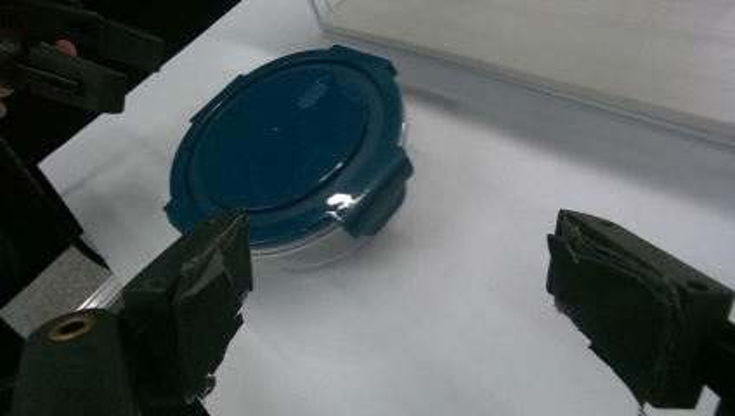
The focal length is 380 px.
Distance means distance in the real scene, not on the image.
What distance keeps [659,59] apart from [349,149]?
211 millimetres

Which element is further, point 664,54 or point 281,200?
point 664,54

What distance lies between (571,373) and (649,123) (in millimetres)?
161

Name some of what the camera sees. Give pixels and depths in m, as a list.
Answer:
- container (286, 156): 0.205 m

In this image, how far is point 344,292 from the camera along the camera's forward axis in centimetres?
23.1

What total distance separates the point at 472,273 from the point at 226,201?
14.2 cm

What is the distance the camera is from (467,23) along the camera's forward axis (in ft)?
1.019

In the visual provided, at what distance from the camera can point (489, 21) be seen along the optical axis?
0.304 meters

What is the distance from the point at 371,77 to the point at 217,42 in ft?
0.991

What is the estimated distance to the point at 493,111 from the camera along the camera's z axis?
27.1cm

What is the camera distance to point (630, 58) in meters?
0.246

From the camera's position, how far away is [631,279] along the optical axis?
0.068 metres

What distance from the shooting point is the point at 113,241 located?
1.011 feet

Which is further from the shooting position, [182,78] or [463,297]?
[182,78]

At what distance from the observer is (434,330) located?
205 mm

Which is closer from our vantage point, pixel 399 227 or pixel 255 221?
pixel 255 221

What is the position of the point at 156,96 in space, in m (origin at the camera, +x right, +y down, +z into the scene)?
(-0.231, -0.122, 0.412)

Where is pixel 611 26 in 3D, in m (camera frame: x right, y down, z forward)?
(0.173, -0.128, 0.264)
